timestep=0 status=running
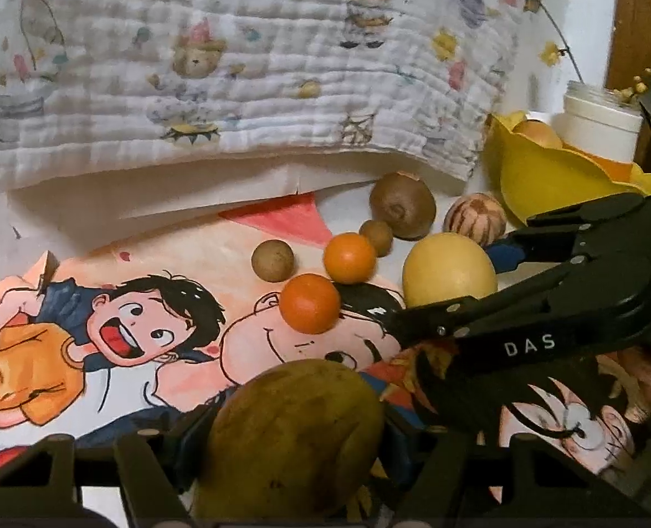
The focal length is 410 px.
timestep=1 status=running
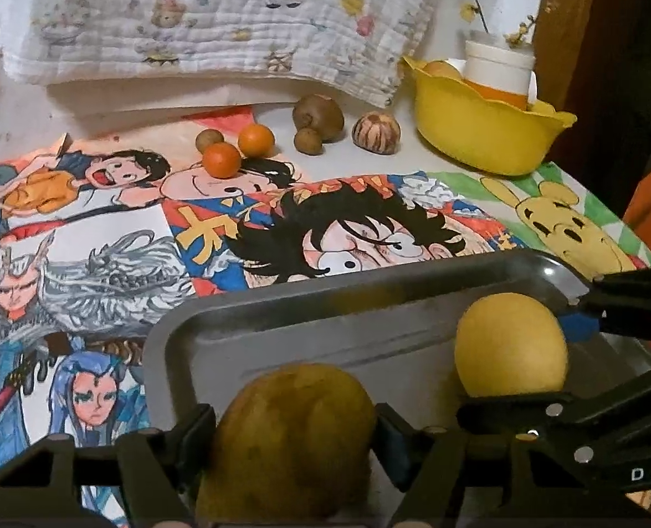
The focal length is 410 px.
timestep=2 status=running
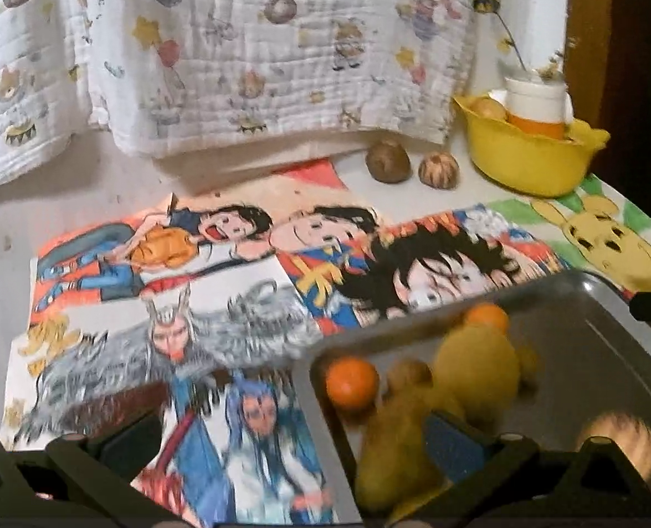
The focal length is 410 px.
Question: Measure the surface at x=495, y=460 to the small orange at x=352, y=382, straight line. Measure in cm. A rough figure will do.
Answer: 17 cm

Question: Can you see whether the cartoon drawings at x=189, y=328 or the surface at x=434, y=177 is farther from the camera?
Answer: the surface at x=434, y=177

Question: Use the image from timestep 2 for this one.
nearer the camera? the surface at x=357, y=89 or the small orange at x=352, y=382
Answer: the small orange at x=352, y=382

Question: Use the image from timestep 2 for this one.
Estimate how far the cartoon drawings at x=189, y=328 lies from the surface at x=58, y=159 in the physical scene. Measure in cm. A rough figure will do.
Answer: 26 cm

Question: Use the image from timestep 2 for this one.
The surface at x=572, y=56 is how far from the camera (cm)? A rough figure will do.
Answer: 50 cm

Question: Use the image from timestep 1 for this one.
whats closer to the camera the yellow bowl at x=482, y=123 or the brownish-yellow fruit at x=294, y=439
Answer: the brownish-yellow fruit

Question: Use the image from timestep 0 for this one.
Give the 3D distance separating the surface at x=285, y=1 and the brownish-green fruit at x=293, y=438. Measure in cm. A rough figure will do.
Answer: 24 cm

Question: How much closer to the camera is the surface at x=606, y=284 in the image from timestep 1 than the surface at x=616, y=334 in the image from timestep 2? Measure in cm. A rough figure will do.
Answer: 10 cm

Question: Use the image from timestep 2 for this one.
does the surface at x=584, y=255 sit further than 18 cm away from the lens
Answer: yes

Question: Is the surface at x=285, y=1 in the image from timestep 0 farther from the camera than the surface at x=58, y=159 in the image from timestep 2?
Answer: no

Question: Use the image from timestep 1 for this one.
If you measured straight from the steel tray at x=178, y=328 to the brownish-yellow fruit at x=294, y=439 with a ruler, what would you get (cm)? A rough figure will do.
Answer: 10 cm

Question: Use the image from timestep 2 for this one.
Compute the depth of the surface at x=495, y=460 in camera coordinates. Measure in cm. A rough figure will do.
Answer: 8 cm

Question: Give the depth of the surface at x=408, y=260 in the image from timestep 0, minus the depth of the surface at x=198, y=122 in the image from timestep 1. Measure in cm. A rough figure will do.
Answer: -17 cm

